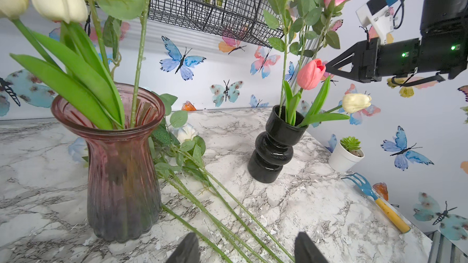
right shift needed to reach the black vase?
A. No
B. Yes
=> B. Yes
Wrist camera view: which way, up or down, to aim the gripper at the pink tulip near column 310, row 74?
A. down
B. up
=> B. up
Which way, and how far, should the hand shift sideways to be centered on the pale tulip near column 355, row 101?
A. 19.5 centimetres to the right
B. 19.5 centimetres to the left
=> A. 19.5 centimetres to the right
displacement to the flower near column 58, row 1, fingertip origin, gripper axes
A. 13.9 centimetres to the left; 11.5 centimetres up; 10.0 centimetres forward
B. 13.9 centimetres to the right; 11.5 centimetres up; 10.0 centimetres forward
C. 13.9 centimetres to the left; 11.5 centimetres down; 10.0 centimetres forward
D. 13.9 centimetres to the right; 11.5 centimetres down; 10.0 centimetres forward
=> A. 13.9 centimetres to the left; 11.5 centimetres up; 10.0 centimetres forward
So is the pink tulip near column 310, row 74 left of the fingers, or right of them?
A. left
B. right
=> B. right
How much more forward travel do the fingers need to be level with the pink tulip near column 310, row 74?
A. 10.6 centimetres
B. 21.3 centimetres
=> B. 21.3 centimetres
